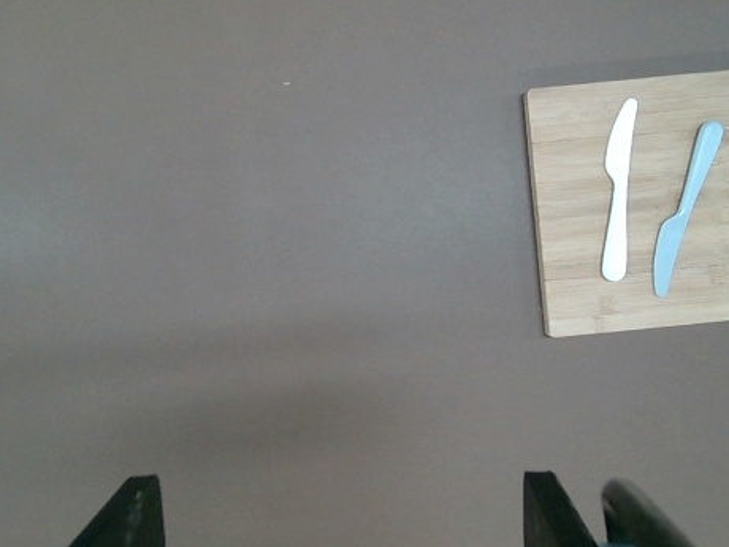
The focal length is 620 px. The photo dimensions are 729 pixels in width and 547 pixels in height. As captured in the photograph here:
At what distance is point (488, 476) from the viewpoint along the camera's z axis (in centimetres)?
60.4

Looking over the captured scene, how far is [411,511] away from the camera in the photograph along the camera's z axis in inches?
23.92

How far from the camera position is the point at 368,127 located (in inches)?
23.36

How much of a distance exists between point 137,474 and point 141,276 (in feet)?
0.64

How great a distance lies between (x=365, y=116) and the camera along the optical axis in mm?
593

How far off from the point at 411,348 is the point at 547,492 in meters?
0.47

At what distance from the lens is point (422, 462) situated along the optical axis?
60.5cm

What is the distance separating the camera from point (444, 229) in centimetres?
59.5

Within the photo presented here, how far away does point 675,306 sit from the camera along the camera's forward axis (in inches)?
22.92

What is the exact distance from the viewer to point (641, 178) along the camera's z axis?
578 mm

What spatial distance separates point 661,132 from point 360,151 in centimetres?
29.0

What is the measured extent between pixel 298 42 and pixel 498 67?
0.642 feet

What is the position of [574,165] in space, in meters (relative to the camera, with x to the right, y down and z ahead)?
(0.202, -0.104, 0.580)

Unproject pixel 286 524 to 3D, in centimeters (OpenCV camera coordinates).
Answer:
(-7.7, 24.7, 61.2)

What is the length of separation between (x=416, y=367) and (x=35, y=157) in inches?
16.74

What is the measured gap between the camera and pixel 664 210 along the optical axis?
1.897 ft

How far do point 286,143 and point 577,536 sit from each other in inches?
20.66

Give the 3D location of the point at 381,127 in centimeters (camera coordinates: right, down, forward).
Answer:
(1.7, -14.2, 59.3)
